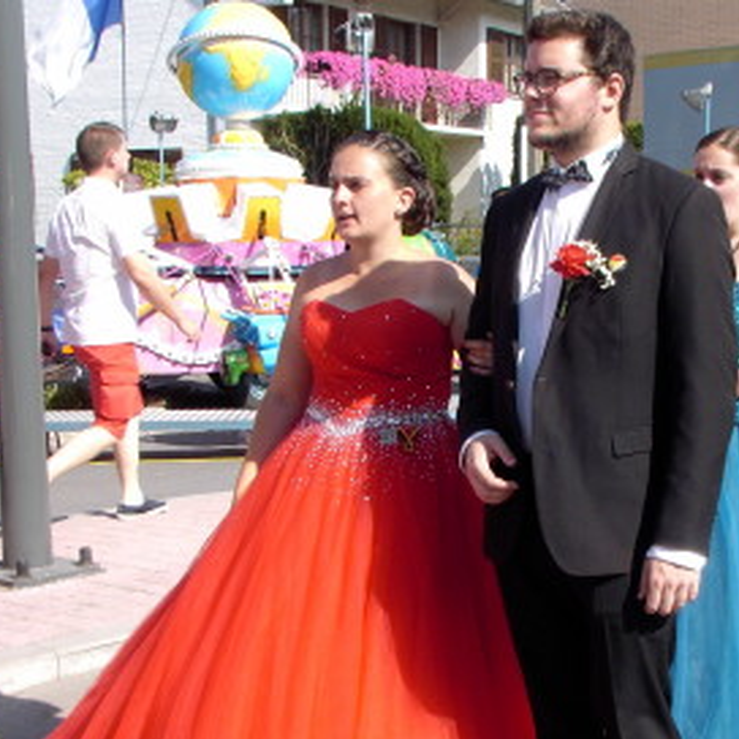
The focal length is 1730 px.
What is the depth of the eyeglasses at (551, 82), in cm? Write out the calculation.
Opposite edges: (518, 76), (593, 75)
Actual size ≈ 14.2 cm
Size in pixels = √((593 - 518)² + (76 - 75)²) = 75 px
Distance from the camera = focal length × actual size / size in pixels = 1730 × 14.2 / 75 = 327.5 cm
